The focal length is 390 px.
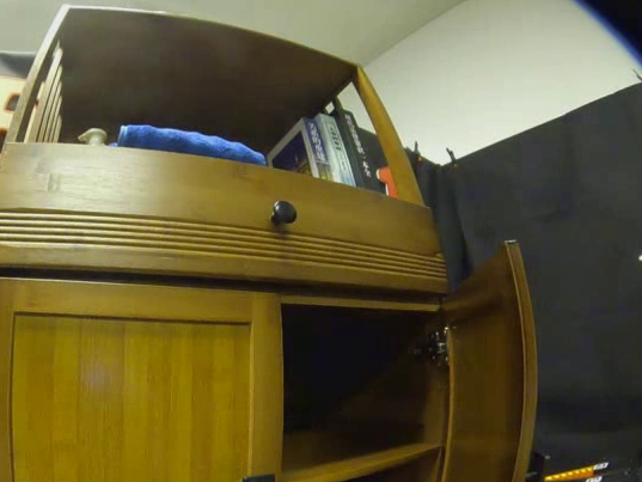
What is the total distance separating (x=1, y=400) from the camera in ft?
0.57

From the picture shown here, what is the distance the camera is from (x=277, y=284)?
14.06 inches

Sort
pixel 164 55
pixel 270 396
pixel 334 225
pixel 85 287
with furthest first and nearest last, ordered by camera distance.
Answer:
pixel 164 55 > pixel 334 225 > pixel 270 396 > pixel 85 287

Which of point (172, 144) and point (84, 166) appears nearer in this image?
point (84, 166)

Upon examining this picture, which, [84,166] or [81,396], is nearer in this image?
[81,396]

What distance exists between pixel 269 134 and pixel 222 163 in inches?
19.64

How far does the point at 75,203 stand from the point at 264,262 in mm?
178

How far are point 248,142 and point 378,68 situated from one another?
1.70 meters

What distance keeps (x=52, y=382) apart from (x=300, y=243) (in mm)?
268

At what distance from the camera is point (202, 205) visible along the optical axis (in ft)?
1.11

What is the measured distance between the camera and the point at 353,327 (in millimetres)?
633

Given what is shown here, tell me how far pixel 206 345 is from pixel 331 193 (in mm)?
245

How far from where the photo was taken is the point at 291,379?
675 mm

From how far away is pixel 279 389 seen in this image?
31.4 centimetres

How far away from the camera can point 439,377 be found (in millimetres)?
467

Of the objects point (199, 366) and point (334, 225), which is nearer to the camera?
point (199, 366)

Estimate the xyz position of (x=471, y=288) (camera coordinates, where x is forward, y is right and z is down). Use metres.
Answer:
(0.470, 0.201, 0.056)

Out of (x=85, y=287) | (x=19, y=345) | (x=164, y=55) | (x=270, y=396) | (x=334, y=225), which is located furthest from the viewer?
(x=164, y=55)

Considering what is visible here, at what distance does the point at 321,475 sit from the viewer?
1.067ft

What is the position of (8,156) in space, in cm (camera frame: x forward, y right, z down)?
(25.4, -26.4, -10.5)

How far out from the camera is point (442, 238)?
129.4 cm

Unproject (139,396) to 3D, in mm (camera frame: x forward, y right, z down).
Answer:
(242, -132, 134)

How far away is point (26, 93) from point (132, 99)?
36.6 cm
